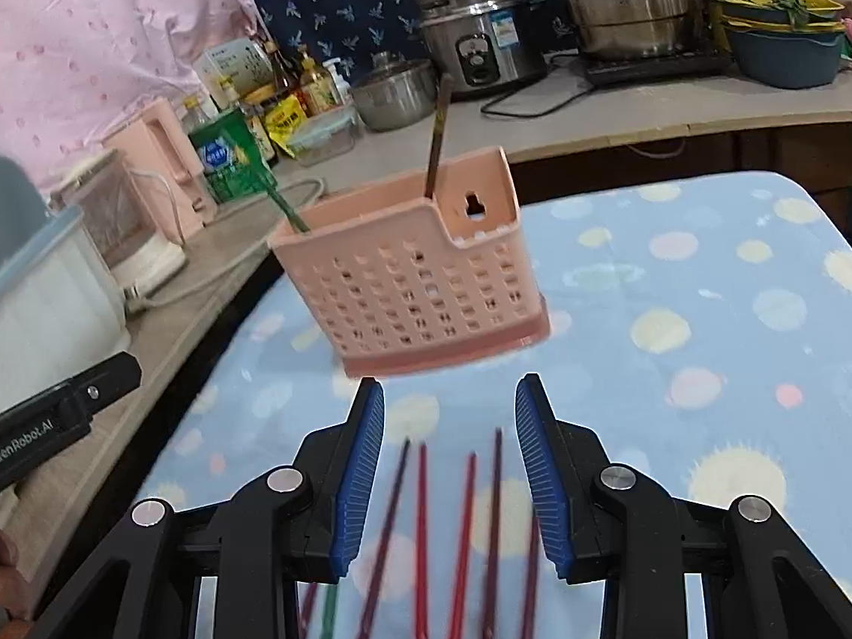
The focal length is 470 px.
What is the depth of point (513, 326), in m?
0.364
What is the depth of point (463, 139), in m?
0.738
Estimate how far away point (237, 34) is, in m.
1.095
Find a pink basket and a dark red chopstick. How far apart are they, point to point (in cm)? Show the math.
Pink basket: pixel (410, 282), depth ≈ 33.8 cm
Dark red chopstick: pixel (394, 499), depth ≈ 28.9 cm
Difference across the image ≈ 14.7 cm
Depth difference = 33.8 − 28.9 = 4.9 cm
Total distance = √(difference across the image² + depth difference²) = √(14.7² + 4.9²) = 15.5 cm
